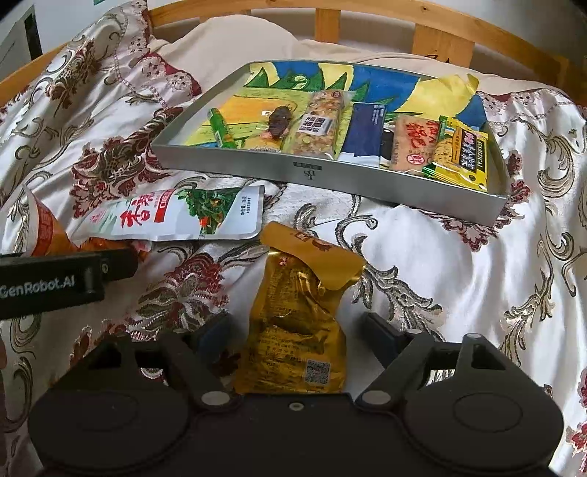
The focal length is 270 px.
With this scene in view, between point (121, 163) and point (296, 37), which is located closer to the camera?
point (121, 163)

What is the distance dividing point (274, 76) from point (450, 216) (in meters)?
0.348

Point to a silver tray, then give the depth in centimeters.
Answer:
(330,176), 21.6 centimeters

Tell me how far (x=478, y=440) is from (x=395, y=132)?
0.891 ft

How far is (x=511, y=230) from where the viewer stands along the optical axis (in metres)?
0.180

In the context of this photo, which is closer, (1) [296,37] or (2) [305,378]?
(2) [305,378]

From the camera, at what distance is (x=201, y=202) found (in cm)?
19.0

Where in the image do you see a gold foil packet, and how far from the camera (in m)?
(297, 323), 0.131 m

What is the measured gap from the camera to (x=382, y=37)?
39.2 centimetres

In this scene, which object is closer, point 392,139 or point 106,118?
point 392,139

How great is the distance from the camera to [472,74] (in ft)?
1.051

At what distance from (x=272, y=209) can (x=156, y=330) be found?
12.8 centimetres

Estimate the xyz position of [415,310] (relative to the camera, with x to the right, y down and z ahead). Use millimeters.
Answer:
(71, 34, 151)

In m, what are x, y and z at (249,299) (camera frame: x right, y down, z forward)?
(-0.028, 0.028, 0.162)

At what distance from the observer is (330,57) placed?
0.395m

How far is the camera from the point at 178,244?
188 millimetres

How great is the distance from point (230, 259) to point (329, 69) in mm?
343

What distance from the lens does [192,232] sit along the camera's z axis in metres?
0.179

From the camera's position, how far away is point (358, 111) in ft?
0.932
